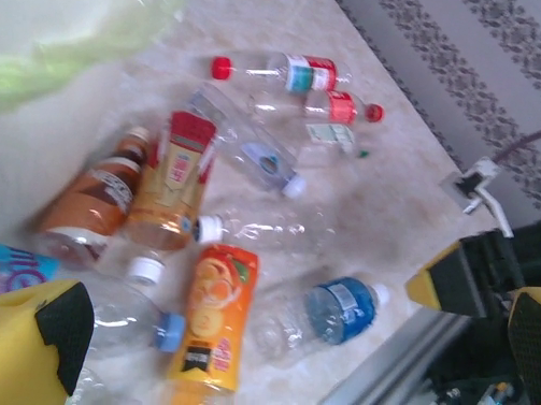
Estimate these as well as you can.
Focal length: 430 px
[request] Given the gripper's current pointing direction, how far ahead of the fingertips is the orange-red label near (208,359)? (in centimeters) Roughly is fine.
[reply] 17
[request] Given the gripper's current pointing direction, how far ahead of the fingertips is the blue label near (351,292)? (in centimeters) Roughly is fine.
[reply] 27
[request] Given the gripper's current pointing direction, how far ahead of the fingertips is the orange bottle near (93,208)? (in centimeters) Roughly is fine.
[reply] 24
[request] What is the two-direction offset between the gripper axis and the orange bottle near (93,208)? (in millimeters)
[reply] left: 180, down: 134
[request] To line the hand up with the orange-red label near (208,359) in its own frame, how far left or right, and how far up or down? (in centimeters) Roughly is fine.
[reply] left: 8, down: 24
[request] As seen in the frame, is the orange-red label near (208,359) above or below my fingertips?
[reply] below
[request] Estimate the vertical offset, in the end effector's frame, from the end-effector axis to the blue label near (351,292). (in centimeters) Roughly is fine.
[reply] down: 26
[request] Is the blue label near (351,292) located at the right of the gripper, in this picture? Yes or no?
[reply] yes
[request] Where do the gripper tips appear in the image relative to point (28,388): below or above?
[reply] above
